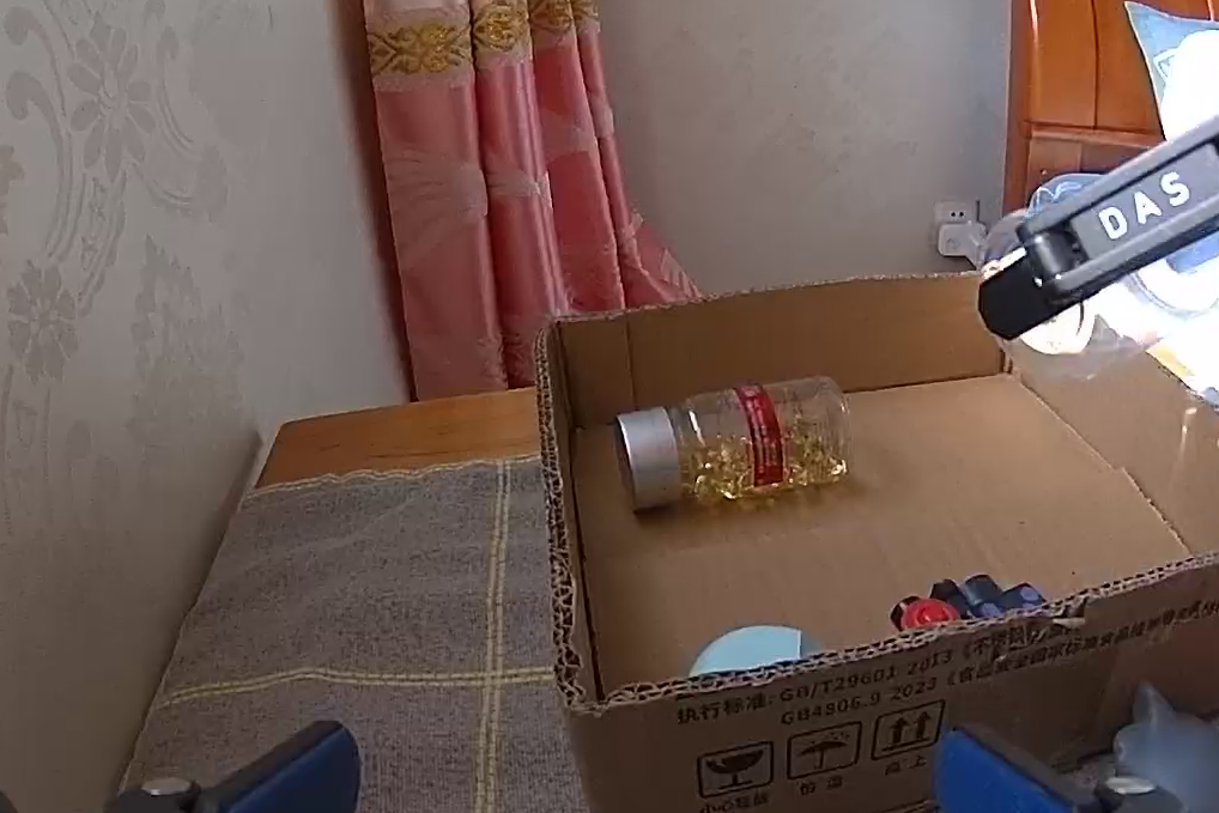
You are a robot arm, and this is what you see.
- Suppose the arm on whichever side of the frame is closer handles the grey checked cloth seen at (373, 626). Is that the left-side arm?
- Yes
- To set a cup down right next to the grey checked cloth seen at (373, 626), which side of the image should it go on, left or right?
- Left
